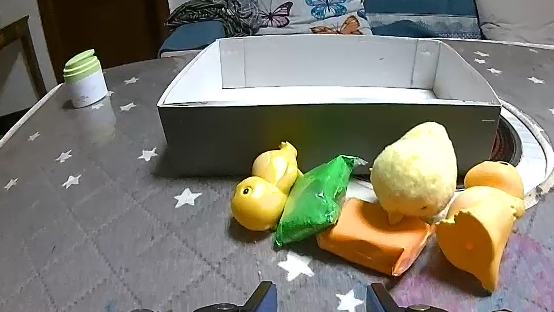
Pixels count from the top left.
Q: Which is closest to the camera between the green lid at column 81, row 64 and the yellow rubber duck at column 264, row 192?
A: the yellow rubber duck
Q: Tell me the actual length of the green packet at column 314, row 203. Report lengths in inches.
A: 2.5 in
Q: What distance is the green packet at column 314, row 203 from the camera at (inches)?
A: 9.7 in
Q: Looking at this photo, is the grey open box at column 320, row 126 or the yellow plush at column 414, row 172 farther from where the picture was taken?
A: the grey open box
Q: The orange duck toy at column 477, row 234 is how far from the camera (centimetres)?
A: 20.5 cm
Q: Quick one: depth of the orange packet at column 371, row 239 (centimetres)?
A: 23.0 cm
